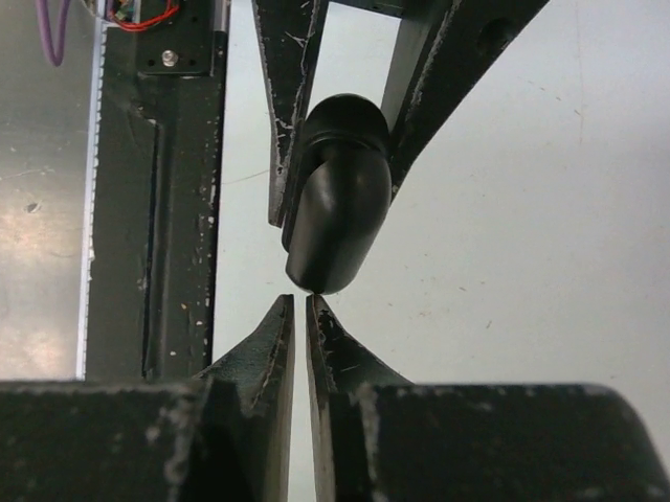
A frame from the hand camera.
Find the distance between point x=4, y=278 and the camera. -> 41.9 centimeters
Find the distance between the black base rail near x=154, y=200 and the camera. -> 41.0 centimeters
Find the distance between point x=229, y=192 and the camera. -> 40.9 centimeters
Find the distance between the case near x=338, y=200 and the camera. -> 11.2 centimeters
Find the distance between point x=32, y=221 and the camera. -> 41.7 centimeters
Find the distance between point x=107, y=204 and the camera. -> 41.2 centimeters
